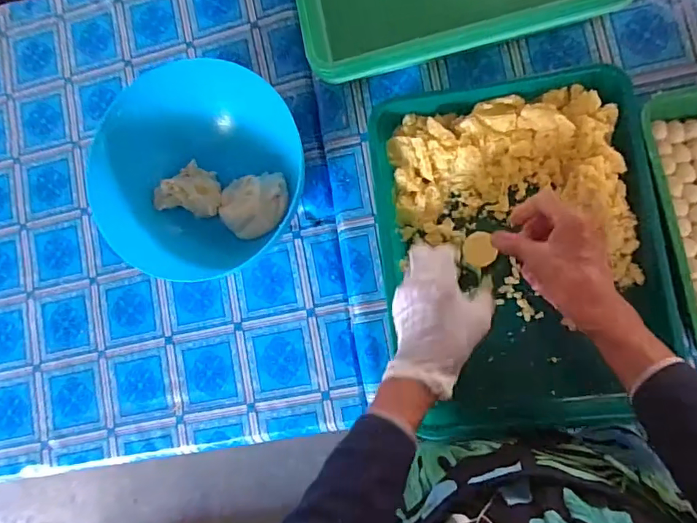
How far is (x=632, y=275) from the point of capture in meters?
0.49

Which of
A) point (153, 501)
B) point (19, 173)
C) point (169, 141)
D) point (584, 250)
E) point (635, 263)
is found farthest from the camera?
point (153, 501)

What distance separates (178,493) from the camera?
1296 millimetres

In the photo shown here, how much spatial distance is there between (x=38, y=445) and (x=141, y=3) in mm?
607

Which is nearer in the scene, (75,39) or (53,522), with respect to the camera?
(75,39)

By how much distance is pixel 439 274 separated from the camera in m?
0.44

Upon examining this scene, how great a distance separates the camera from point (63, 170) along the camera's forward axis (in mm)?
663

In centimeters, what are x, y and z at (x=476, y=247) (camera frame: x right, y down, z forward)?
(14.1, -1.5, 53.1)

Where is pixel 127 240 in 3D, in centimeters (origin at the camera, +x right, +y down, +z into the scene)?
(-25.3, -2.4, 55.2)

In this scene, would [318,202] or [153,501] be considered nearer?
[318,202]

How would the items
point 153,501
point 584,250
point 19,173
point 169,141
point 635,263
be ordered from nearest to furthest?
point 584,250, point 635,263, point 169,141, point 19,173, point 153,501

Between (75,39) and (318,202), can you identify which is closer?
(318,202)

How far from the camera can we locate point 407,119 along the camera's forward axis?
530 mm

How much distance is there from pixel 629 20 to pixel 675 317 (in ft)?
1.07

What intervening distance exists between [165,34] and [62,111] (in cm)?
18.2

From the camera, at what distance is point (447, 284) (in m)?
0.44

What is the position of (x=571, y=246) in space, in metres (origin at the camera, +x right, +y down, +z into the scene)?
(0.188, -0.013, 0.406)

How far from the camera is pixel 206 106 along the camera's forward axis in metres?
0.55

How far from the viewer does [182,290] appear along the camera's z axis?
0.62 meters

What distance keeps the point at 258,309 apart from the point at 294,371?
90mm

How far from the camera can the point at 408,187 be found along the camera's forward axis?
0.52 m

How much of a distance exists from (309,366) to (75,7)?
0.60m

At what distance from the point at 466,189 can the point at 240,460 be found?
3.730 ft
